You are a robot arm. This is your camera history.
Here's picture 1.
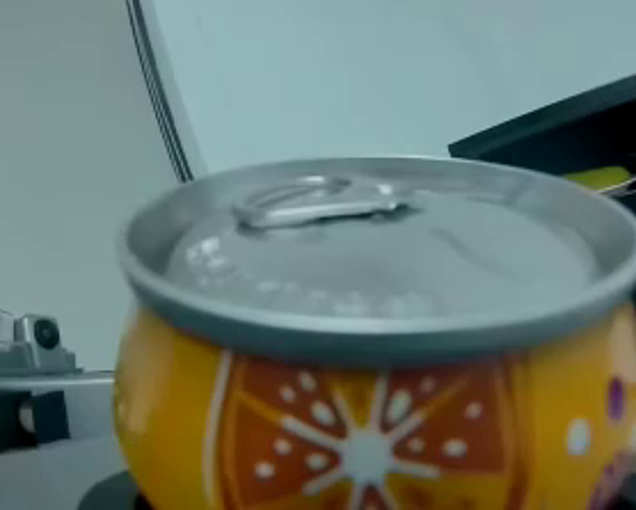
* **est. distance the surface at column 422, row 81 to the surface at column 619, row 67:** 611 mm
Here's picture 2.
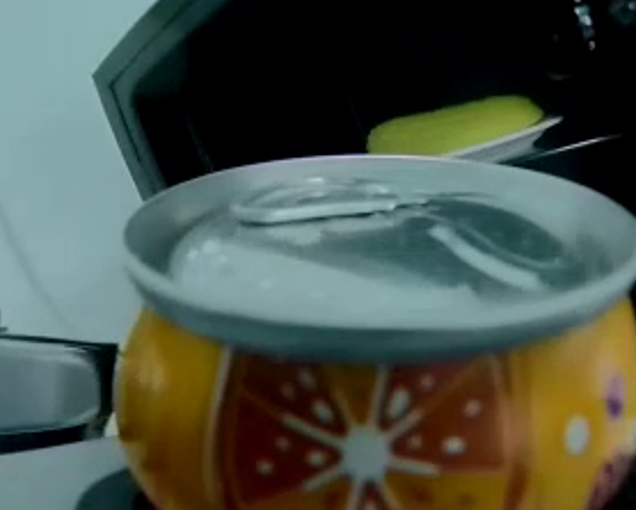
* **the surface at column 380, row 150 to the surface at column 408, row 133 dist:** 29 mm
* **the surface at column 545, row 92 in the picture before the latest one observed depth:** 897 mm
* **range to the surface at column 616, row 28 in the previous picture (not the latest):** 634 mm
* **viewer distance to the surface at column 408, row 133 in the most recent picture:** 279 mm
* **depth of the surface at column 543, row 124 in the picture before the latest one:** 407 mm
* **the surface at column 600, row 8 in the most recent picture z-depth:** 113 mm
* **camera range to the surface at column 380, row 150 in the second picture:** 295 mm
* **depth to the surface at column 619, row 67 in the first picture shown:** 677 mm
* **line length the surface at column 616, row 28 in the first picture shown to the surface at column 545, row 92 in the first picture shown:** 302 mm
